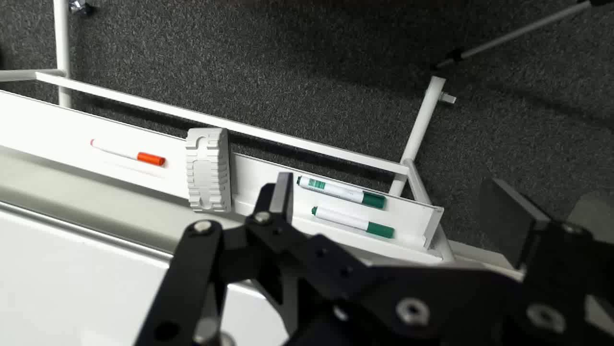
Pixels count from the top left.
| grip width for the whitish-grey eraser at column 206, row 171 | 2.6 in |
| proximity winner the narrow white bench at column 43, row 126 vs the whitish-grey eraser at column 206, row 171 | The whitish-grey eraser |
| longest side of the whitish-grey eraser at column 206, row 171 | 5.0 in |
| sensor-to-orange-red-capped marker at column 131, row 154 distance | 22.8 in |
